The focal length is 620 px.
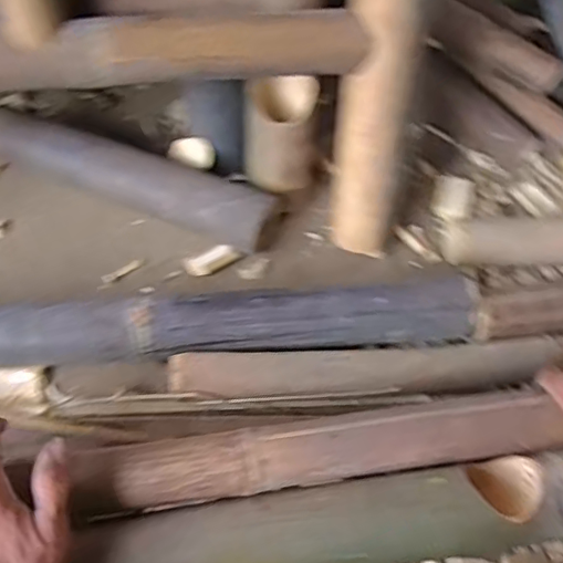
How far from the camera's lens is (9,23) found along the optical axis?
53.4cm

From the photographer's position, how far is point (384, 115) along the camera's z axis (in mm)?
627

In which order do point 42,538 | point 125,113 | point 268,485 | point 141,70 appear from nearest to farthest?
point 42,538
point 268,485
point 141,70
point 125,113

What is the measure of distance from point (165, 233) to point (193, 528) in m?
0.353

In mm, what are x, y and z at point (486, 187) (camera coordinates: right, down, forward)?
(261, -120, 819)

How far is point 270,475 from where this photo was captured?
489mm

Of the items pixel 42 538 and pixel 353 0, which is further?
pixel 353 0

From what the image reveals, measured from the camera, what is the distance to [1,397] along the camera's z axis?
595 mm

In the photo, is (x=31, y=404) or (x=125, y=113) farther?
(x=125, y=113)

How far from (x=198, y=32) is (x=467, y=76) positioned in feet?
1.437

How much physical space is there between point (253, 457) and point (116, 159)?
0.407m

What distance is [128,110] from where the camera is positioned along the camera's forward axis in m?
0.842

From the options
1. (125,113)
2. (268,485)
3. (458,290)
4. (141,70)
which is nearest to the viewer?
(268,485)

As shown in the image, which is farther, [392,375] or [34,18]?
[392,375]

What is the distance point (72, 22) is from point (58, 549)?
1.430ft

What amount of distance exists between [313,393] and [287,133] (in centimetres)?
29.5

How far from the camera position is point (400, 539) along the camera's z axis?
19.51 inches

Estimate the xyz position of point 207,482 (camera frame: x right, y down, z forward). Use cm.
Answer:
(-6.0, 16.2, 48.4)

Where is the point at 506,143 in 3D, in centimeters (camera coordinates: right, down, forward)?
(29.0, -17.8, 83.3)

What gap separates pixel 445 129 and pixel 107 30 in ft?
1.622

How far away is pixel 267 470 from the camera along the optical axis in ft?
1.602

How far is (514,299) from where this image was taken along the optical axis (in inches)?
25.19

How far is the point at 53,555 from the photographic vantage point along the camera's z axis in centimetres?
40.6
